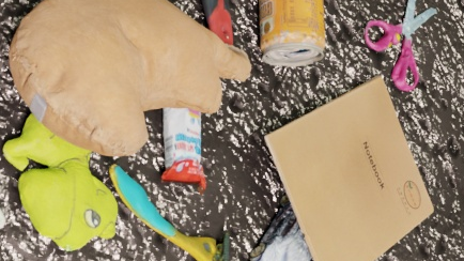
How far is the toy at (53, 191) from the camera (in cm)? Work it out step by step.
Edge pixels: (30, 113), (99, 238)
Real size ≈ 10.4 cm
Size in pixels = √((99 − 30)² + (238 − 113)²) = 143 px
Focal length ≈ 980 px
Distance from the camera = focal length × real size / size in pixels = 980 × 10.4 / 143 = 71.3 cm
